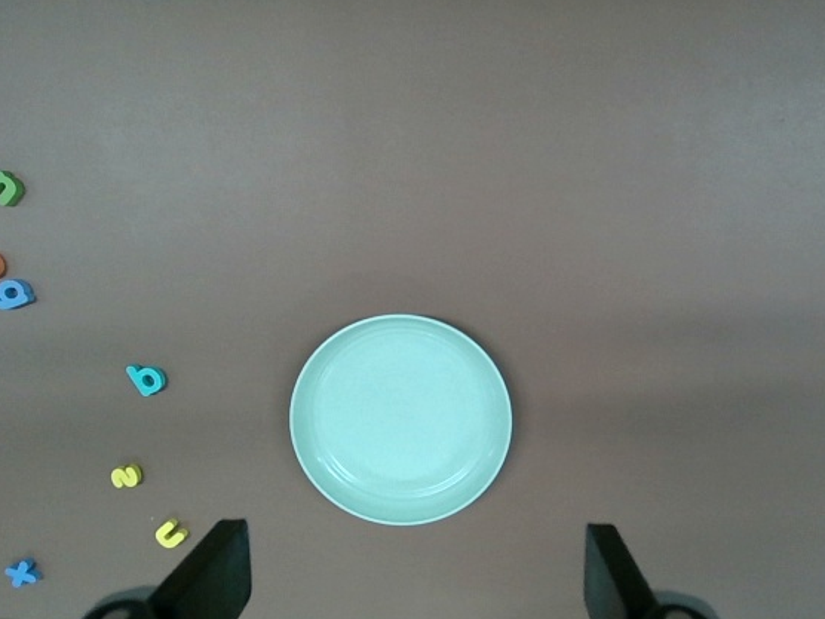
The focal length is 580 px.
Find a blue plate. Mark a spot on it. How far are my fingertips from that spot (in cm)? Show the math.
Where the fingertips would meet: at (422, 536), depth ~ 16.4 cm
Blue plate: at (399, 413), depth ~ 53.3 cm
Forward = object depth - fingertip depth = 53.3 - 16.4 = 36.9 cm
Right of the fingertips ~ -4.6 cm
Down from the fingertips ~ 2.0 cm
Total distance = sqrt(forward**2 + right**2 + down**2) = sqrt(36.9**2 + (-4.6)**2 + 2.0**2) = 37.2 cm
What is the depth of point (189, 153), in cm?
49.1
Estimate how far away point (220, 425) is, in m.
0.539
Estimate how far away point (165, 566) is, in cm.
56.8
